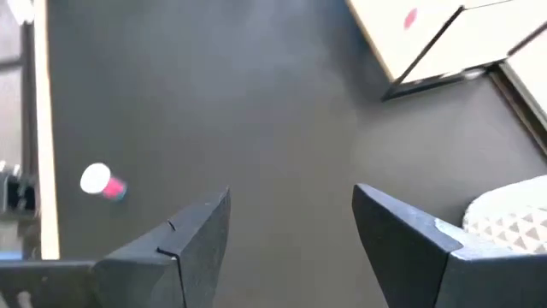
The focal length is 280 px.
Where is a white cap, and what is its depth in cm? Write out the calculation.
Location: (96, 176)
Edges: (88, 193), (102, 164)
Apparent size = sqrt((102 - 88)^2 + (193 - 164)^2) = 32 px
Actual size: about 3.4 cm
Distance from the camera = focal length * actual size / apparent size = 280 * 3.4 / 32 = 29.8 cm
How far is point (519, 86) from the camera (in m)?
0.453
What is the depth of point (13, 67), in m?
0.421
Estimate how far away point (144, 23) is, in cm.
46.8
